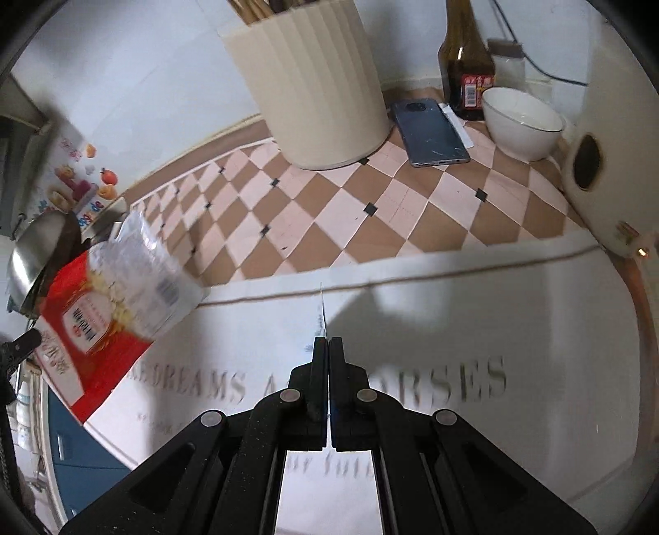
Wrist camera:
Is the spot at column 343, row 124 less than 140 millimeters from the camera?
No

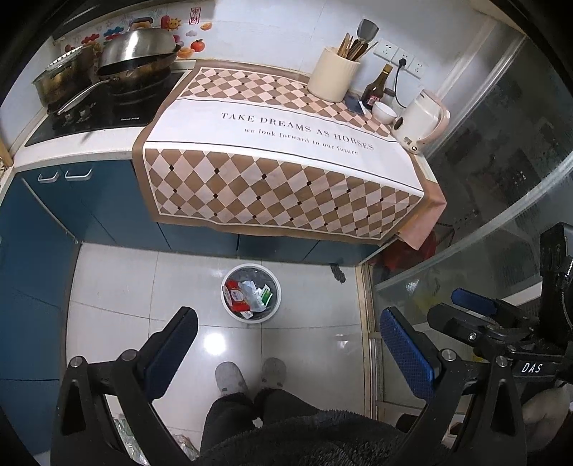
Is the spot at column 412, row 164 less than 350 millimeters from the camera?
No

